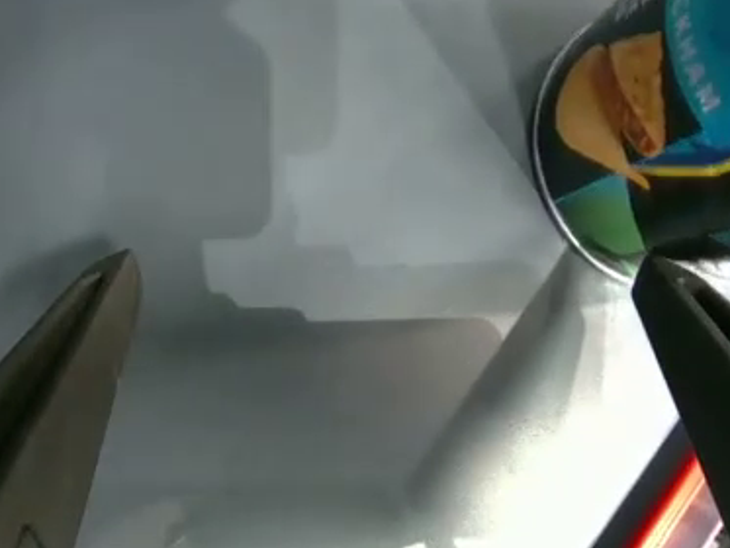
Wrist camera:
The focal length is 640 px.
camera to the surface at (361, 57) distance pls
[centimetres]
I'd estimate 14.6 cm.
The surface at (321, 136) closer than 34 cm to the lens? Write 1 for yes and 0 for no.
1
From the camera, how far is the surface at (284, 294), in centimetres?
I'd estimate 13.8 cm.
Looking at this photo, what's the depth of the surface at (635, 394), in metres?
Maybe 0.151 m.
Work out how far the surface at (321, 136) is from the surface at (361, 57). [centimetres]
Best guess: 2.0 cm.
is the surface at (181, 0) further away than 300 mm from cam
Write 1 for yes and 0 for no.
0
